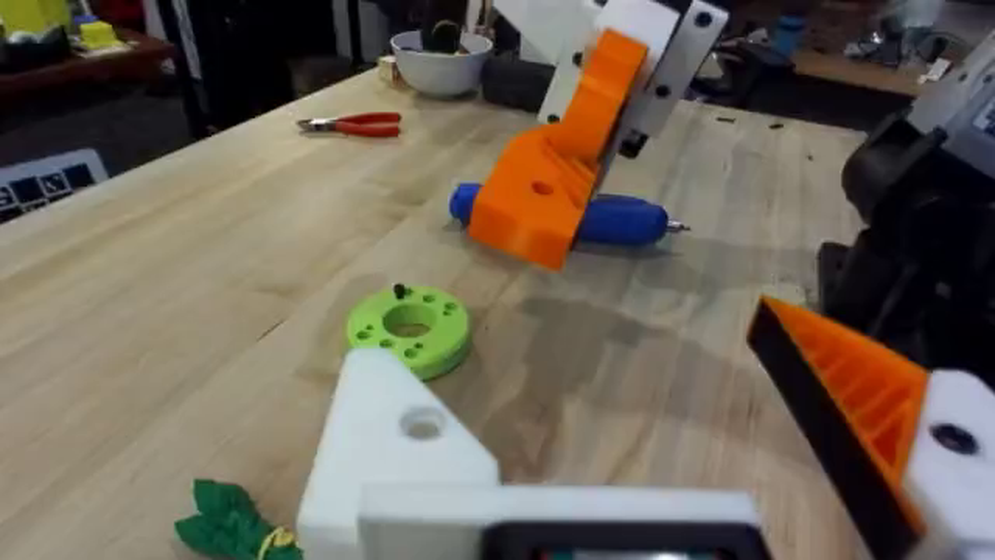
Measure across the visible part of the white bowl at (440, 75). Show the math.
Physical size ≈ 12.5 cm
Edge pixels: (396, 62), (482, 65)
Apparent size = √((482 - 396)² + (65 - 62)²) = 86 px
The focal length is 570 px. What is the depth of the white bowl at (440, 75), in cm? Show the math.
Depth = focal length · physical size / apparent size = 570 · 12.5 / 86 = 82.8 cm
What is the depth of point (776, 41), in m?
1.62
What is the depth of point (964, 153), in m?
0.32
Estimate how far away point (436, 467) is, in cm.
12.1
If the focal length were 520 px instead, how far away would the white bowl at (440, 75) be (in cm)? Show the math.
Depth = focal length · physical size / apparent size = 520 · 12.5 / 86 = 75.6 cm
